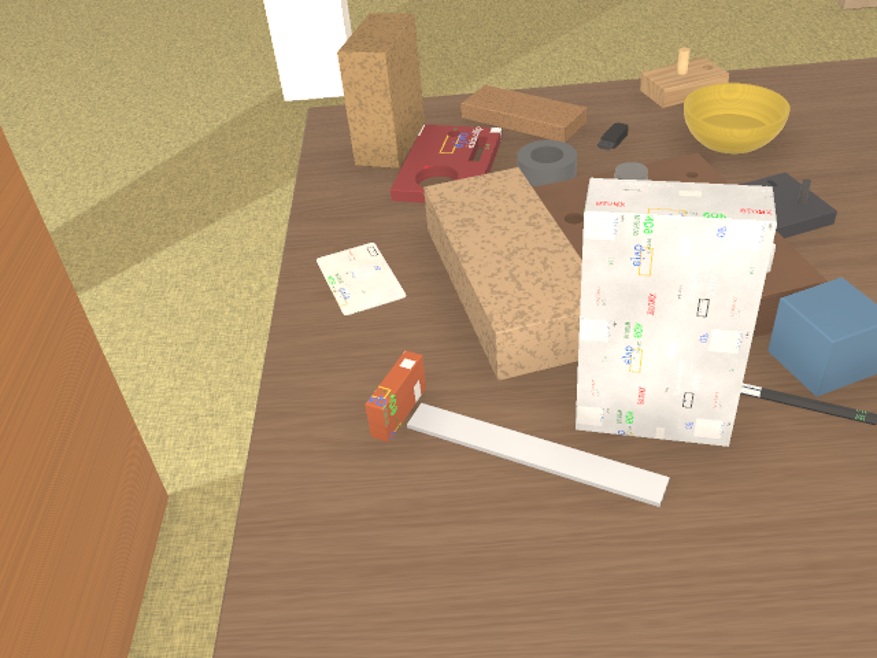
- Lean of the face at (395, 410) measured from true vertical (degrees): 0
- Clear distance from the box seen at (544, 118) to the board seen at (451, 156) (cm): 1.8
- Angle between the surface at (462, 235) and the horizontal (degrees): 0
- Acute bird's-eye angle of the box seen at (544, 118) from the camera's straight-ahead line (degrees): 52
